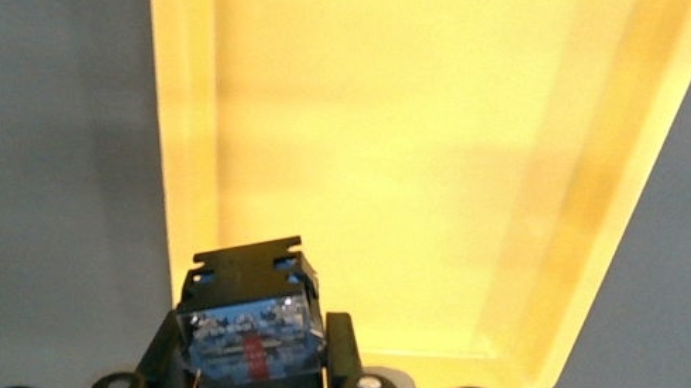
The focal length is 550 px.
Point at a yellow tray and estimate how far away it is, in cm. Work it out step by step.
Location: (435, 91)
Endpoints: (161, 133), (651, 166)
Size in pixels = sqrt((651 - 161)^2 + (166 - 133)^2) = 491 px
Physical size: about 26.4 cm
Depth = focal length * physical size / size in pixels = 550 * 26.4 / 491 = 29.6 cm
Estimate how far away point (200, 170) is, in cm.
30.5
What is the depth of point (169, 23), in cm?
25.6
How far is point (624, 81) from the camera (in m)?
0.293
